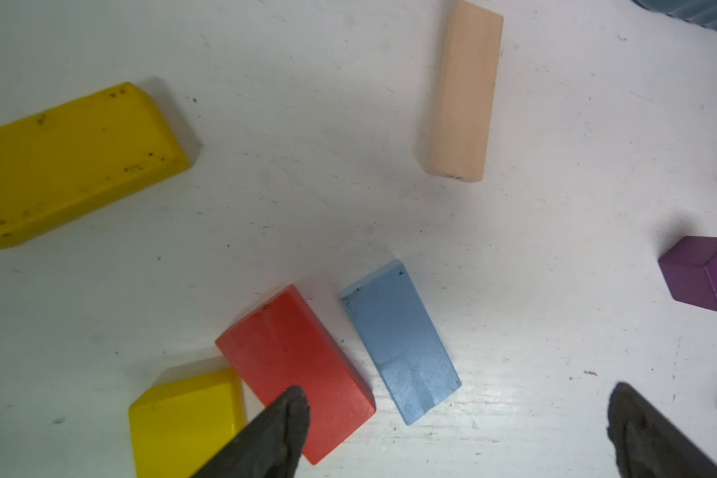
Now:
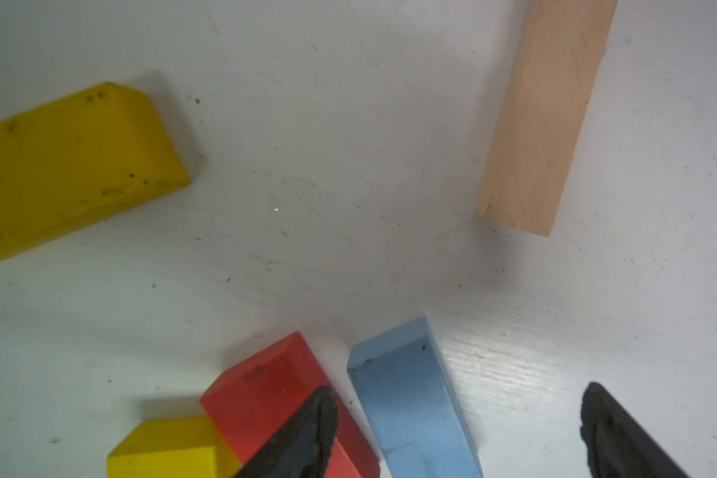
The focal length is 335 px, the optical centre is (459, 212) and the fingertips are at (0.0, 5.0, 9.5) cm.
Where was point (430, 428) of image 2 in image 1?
[413, 341]
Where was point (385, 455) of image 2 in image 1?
[379, 369]
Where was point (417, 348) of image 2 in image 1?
[396, 274]
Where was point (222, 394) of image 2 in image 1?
[233, 335]
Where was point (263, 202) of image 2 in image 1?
[255, 178]
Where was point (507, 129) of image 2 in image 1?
[442, 105]
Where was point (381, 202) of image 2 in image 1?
[353, 171]
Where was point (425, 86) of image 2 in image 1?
[378, 82]
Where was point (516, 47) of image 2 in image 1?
[440, 53]
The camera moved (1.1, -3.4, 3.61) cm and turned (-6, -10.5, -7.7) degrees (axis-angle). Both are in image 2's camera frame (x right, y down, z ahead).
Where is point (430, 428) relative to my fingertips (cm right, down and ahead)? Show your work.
In image 1: (413, 341)
Lens distortion: small
Corrected for the turn = (413, 341) rotated by (6, 10.5, 7.7) degrees = (461, 298)
Parallax in y = 298 - 428 = -130 px
Pixels from centre = 298 - 212 = 86 px
Depth = (focal length * move down - pixels from centre * move ahead) / parallax = (335 * (-3.4) - 86 * 3.61) / (-130) = (-1139 - 310.46) / (-130) = -1449.46 / (-130) = 11.1 cm
Right of the camera: about -1.0 cm
Down from the camera: about 6.7 cm
Offset = (right, down, depth) - fingertips = (-1.0, 6.7, 11.1) - (0.0, 5.0, 9.5) = (-1.0, 1.7, 1.6) cm
Between the fingers? no
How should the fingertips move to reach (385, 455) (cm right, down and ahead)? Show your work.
In image 1: (379, 369)
Lens distortion: small
Corrected for the turn = (379, 369) rotated by (6, 10.5, 7.7) degrees = (427, 317)
Parallax in y = 317 - 455 = -138 px
Pixels from centre = 317 - 212 = 105 px
Depth = (focal length * move down - pixels from centre * move ahead) / parallax = (335 * (-3.4) - 105 * 3.61) / (-138) = (-1139 - 379.05) / (-138) = -1518.05 / (-138) = 11.0 cm
Right of the camera: about -2.5 cm
Down from the camera: about 7.5 cm
Offset = (right, down, depth) - fingertips = (-2.5, 7.5, 11.0) - (0.0, 5.0, 9.5) = (-2.5, 2.5, 1.5) cm
Between the fingers? no
